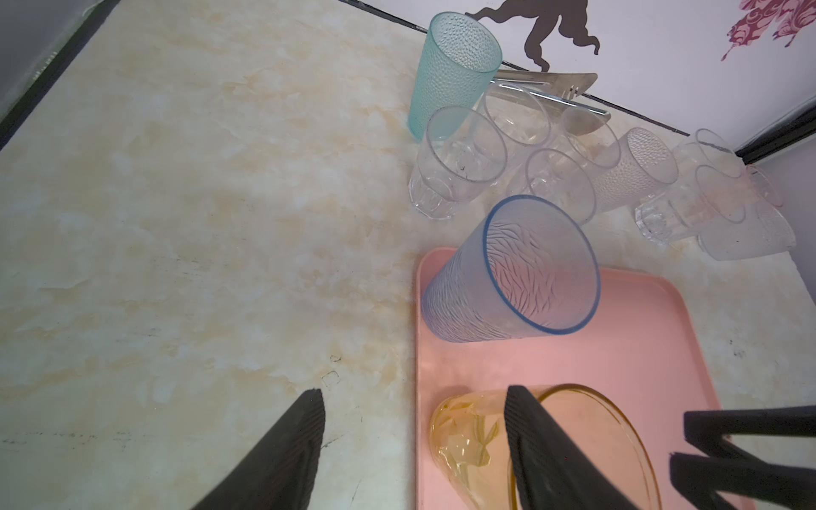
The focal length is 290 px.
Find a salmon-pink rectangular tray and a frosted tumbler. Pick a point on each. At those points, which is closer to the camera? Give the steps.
Salmon-pink rectangular tray: pixel (636, 356), depth ~ 34.2 cm
Frosted tumbler: pixel (449, 82), depth ~ 28.1 cm
Compare the depths: 28.1 < 34.2
Answer: frosted tumbler
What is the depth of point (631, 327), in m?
0.36
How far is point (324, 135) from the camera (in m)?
0.33
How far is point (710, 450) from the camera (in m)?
0.15
